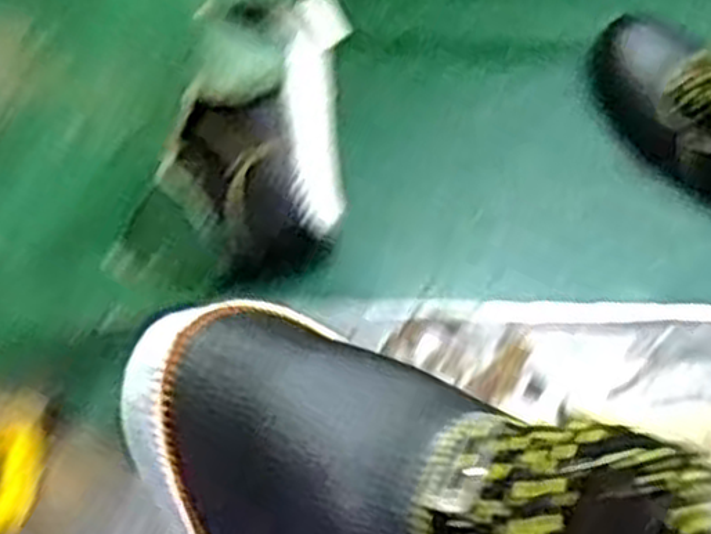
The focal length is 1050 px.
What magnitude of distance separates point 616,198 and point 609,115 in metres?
0.072

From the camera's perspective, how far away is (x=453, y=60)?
2.968 ft

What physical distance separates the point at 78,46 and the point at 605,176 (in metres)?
0.430

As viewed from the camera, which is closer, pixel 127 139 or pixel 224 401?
pixel 224 401

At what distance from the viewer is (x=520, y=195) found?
0.887 m

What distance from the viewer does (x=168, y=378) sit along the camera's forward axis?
0.403 m

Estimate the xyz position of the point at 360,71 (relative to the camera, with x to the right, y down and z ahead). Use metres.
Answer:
(0.005, -0.170, 0.908)

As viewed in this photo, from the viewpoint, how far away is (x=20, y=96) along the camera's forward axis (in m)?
0.660

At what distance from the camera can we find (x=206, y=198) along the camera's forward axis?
0.796 m

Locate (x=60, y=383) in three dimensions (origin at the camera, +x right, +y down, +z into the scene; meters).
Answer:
(-0.189, 0.075, 0.720)

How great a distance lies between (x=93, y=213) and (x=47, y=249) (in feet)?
0.181

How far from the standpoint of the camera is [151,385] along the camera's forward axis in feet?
1.323

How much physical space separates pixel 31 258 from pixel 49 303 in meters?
0.035

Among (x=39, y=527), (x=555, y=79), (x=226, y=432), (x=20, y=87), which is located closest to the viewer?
(x=226, y=432)

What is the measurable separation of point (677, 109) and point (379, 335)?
0.990 ft

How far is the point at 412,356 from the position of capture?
2.547 feet

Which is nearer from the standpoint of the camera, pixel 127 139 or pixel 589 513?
pixel 589 513

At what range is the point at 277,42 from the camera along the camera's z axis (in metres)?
0.814

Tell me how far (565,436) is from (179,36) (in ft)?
1.711

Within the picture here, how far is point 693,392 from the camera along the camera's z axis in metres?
0.742

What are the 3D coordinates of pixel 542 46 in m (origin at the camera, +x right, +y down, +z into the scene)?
(0.165, -0.194, 0.898)

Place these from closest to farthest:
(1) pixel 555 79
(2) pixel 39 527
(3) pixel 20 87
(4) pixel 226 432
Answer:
(4) pixel 226 432 → (3) pixel 20 87 → (2) pixel 39 527 → (1) pixel 555 79
